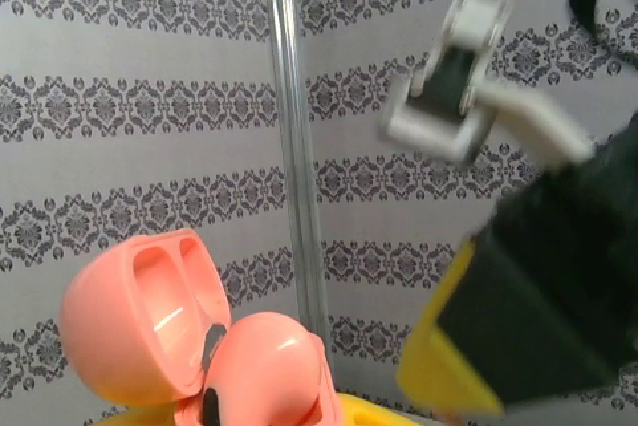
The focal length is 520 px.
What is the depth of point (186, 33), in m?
0.724
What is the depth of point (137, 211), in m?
0.671
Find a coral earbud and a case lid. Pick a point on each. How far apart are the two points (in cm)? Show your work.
Coral earbud: pixel (264, 376), depth ≈ 6.5 cm
Case lid: pixel (143, 305), depth ≈ 6.1 cm
Gap in the image plane ≈ 1.7 cm
Depth gap = 6.5 − 6.1 = 0.4 cm
Straight-line distance = √(gap in the image plane² + depth gap²) = √(1.7² + 0.4²) = 1.7 cm
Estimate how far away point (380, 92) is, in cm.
77.0
